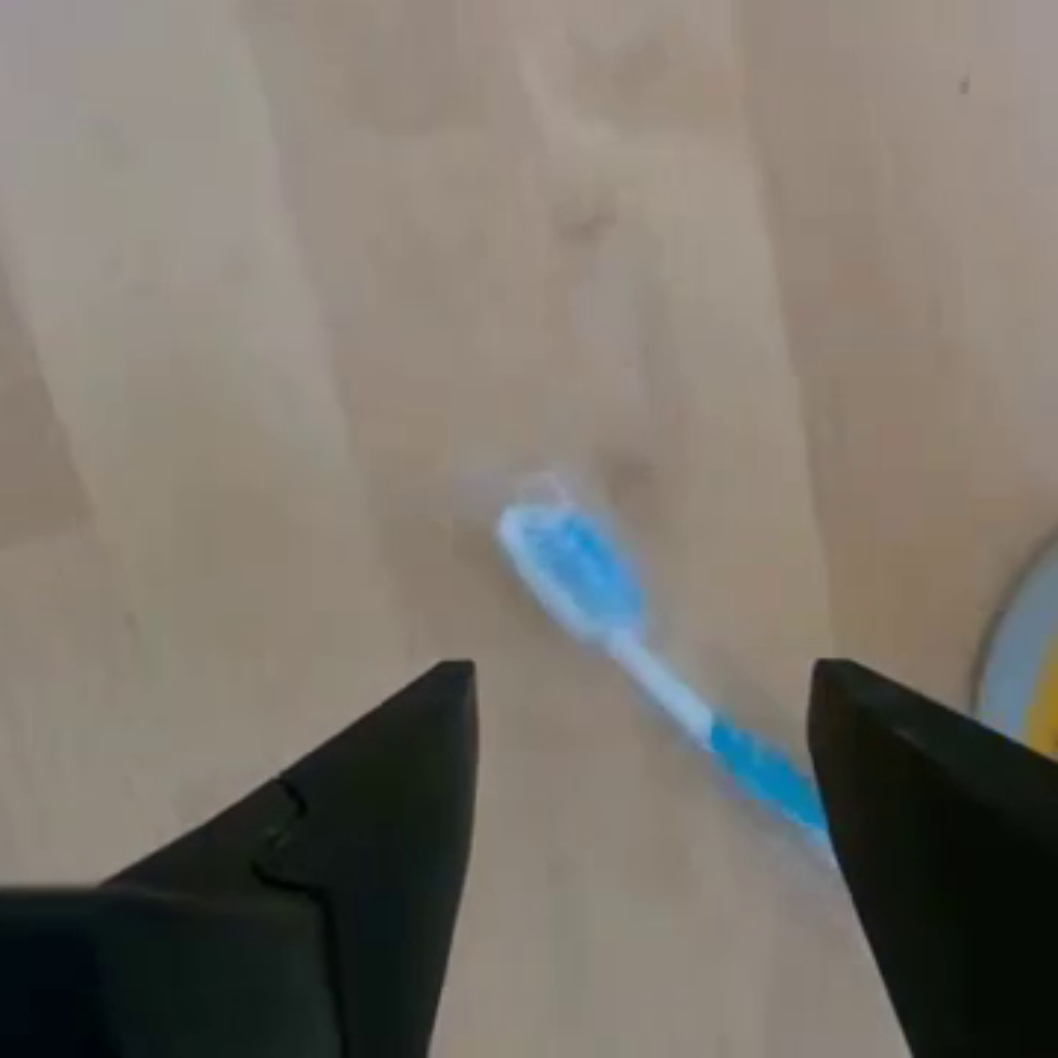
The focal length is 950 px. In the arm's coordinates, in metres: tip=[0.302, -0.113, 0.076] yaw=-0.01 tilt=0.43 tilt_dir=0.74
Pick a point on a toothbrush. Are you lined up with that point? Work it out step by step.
Toothbrush: at (642, 668)
Going straight down, the gripper lands at: (477, 602)
Gap right in the picture ≈ 0.032 m
Gap up in the picture ≈ -0.014 m
Picture right, in the arm's axes = (cos(yaw), sin(yaw)) = (cos(-0.01), sin(-0.01)) = (1.000, -0.010)
Picture up, in the arm's axes = (-sin(yaw), cos(yaw)) = (0.010, 1.000)
Move = gap right × picture right + gap up × picture up = 0.032 × (1.000, -0.010) + (-0.014) × (0.010, 1.000) = (0.032, -0.014) m
Target = tip + move = (0.302, -0.113) + (0.032, -0.014) = (0.334, -0.127) m
Length of the move = √(0.032² + (-0.014)²) = 0.035 m
Lined up (within 0.02 m)? 0.035 ≥ 0.02, so no
